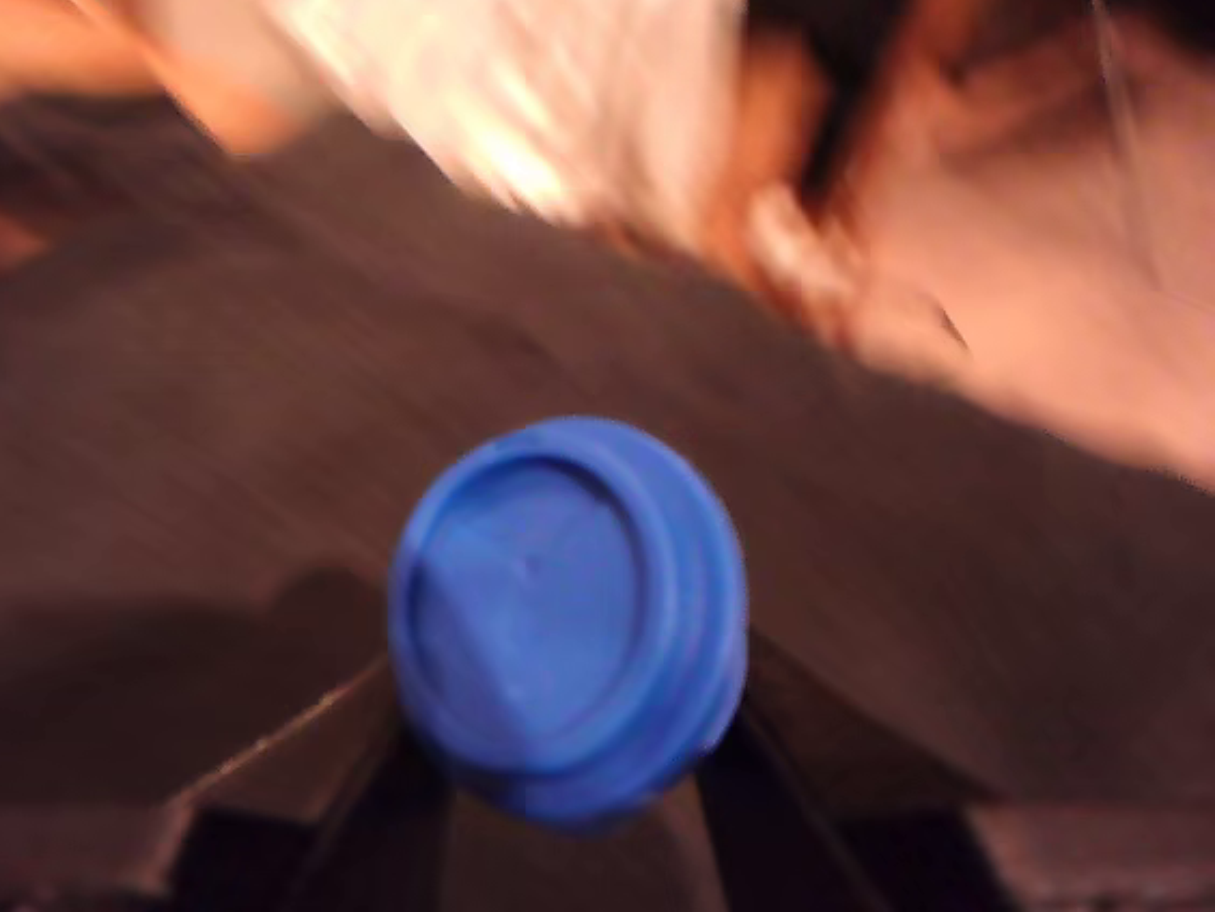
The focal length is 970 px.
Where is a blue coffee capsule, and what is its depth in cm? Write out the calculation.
Position in the image: (569, 622)
Edges: (388, 623), (748, 623)
Span in the image = 748 − 388 = 360 px
Real span ≈ 3.2 cm
Depth = focal length × real span / span in the image = 970 × 3.2 / 360 = 8.6 cm
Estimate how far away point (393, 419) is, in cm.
31.7
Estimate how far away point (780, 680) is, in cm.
9.9
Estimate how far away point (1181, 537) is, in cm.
29.6
